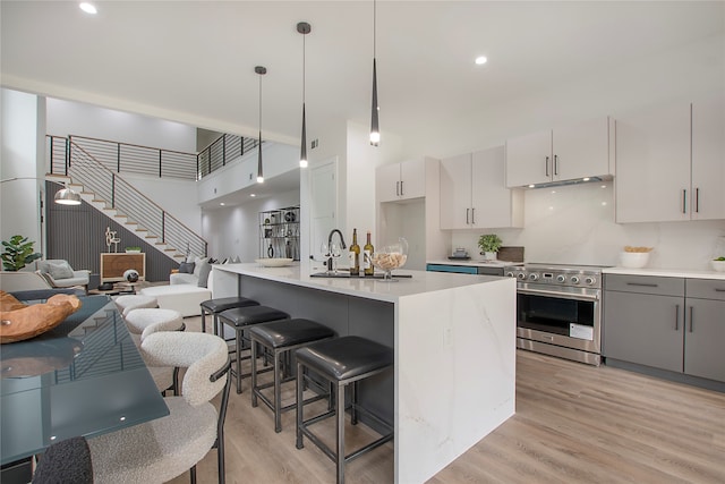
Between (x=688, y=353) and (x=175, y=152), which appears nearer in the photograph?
(x=688, y=353)

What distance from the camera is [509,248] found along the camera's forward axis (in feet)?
14.0

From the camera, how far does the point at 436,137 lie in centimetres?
509

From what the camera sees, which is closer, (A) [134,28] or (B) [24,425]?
(B) [24,425]

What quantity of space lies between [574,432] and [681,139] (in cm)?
261

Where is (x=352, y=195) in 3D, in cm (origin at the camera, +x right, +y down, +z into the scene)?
(-14, -68, 495)

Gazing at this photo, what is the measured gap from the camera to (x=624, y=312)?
9.71 ft

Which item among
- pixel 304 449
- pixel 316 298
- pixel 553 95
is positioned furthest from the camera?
pixel 553 95

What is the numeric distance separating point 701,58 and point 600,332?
103 inches

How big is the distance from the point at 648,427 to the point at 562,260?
6.69ft

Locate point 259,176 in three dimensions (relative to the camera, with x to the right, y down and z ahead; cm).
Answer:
(-115, -74, 379)

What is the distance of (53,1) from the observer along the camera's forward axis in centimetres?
250

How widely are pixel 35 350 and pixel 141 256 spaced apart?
365 inches

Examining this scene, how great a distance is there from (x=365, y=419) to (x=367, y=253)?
1.06m

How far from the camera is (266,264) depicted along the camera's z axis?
129 inches

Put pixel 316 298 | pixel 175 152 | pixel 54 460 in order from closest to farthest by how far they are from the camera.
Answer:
pixel 54 460 < pixel 316 298 < pixel 175 152

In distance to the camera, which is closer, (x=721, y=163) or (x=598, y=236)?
(x=721, y=163)

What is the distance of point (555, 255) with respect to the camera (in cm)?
387

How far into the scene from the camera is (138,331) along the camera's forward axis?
2.12 m

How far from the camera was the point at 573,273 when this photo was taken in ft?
10.4

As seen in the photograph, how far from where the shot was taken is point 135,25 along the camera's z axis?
2.77 m

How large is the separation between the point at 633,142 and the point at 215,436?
12.9 feet

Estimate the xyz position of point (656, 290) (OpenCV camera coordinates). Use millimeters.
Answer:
(2436, 404, 2795)
